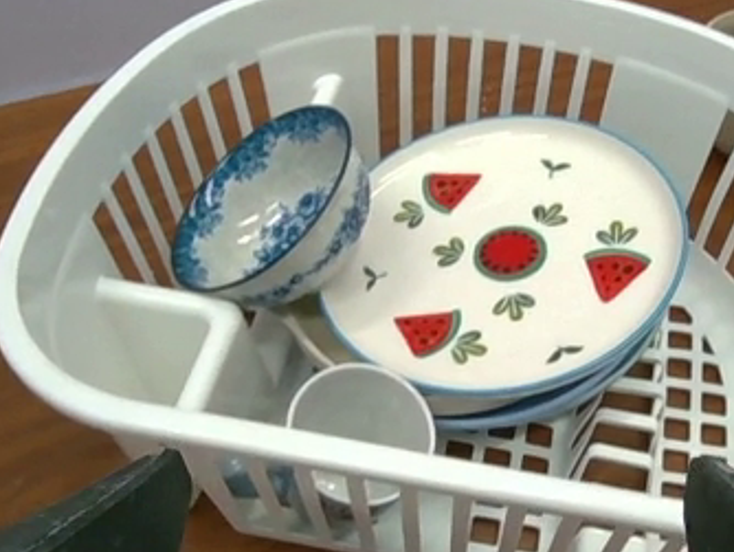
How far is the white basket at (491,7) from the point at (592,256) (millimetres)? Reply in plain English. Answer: It's about 164 millimetres.
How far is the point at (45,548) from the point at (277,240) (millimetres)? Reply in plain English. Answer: It's about 394 millimetres.
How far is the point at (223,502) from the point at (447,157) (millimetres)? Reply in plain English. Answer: It's about 251 millimetres.
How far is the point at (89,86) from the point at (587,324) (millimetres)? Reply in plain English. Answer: It's about 461 millimetres.
